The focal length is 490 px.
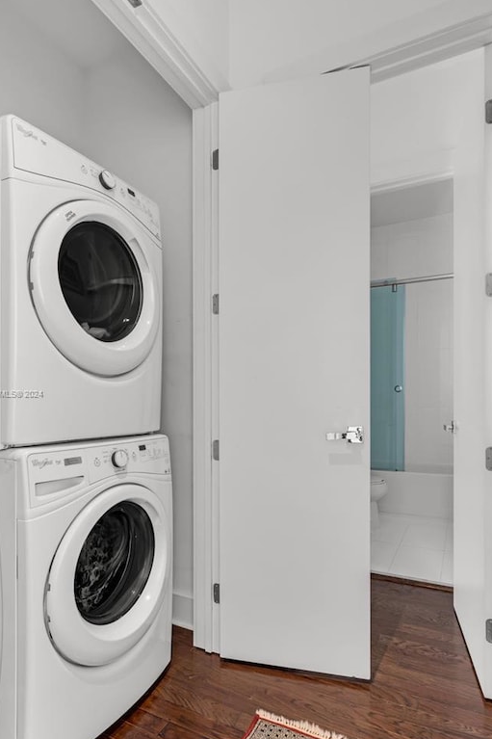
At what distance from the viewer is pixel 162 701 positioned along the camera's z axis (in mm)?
1525

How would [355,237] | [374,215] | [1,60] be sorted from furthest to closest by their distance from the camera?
[374,215], [1,60], [355,237]

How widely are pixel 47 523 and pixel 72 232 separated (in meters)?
0.83

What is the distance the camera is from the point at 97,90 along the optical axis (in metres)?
2.43

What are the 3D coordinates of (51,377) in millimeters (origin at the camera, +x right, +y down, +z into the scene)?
(-524, 22, 1286)

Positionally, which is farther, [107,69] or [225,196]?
[107,69]

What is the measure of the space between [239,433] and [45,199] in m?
1.01

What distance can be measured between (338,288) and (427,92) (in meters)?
1.66

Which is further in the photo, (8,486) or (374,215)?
(374,215)

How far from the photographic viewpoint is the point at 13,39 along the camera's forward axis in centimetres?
212

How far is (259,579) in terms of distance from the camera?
1.78 m

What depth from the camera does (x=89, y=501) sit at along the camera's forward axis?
4.35 feet

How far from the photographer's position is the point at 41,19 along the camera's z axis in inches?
85.7

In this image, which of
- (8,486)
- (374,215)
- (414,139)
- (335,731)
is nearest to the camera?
(8,486)

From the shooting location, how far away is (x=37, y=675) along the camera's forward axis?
1.14 m

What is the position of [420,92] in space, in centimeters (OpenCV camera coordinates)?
(94, -149, 274)

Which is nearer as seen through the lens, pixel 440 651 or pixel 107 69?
pixel 440 651

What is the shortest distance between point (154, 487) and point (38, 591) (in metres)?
0.52

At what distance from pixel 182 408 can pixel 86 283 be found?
30.1 inches

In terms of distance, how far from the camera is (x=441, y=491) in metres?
3.71

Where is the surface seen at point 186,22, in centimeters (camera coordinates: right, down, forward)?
(-21, -121, 175)

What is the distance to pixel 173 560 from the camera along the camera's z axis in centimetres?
208

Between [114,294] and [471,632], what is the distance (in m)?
1.82
